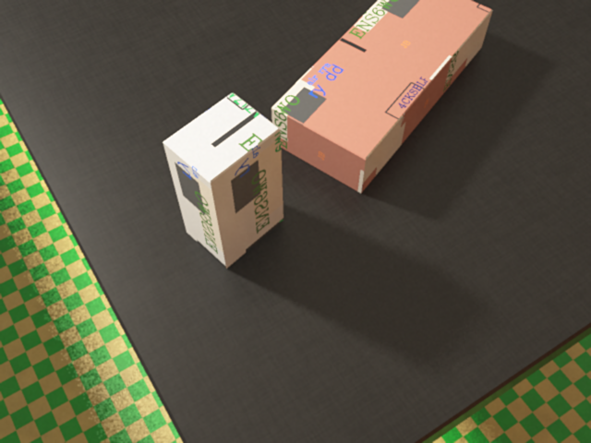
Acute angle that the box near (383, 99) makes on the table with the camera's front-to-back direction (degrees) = 36°
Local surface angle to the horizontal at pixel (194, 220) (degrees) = 90°
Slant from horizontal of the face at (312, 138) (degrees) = 90°
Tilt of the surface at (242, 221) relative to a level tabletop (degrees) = 90°
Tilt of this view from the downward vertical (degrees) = 33°
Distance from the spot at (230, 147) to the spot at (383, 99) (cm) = 13.5 centimetres
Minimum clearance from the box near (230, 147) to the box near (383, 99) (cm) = 4.2 centimetres
